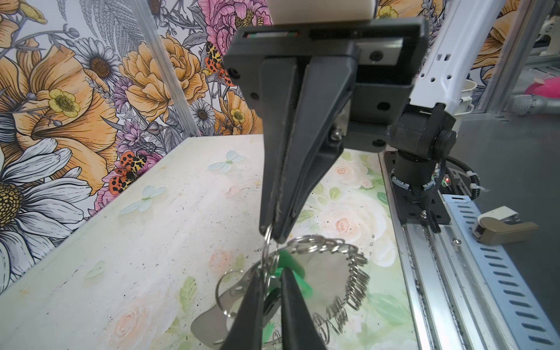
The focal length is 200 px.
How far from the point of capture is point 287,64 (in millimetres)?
106

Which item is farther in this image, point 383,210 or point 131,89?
point 131,89

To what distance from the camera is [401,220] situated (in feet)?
1.124

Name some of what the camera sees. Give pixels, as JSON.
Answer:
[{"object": "green key tag", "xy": [292, 266]}]

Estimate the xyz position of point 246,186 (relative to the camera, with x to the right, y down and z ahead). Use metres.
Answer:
(-0.072, 0.041, 0.509)

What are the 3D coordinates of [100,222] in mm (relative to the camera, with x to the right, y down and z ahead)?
(-448, 130, 507)

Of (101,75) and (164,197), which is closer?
(164,197)

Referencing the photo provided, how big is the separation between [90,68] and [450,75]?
2.763 feet

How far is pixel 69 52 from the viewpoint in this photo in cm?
51.9

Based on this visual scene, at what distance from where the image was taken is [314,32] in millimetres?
109

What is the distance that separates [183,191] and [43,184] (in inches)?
12.37

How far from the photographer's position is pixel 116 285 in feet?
1.168

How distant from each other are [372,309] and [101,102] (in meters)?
0.805

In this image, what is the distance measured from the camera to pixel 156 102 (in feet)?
2.490

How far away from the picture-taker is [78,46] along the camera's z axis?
0.535 m

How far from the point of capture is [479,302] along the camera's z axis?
0.789 feet

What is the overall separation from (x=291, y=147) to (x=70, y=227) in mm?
709

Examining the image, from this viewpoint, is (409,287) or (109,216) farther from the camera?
(109,216)
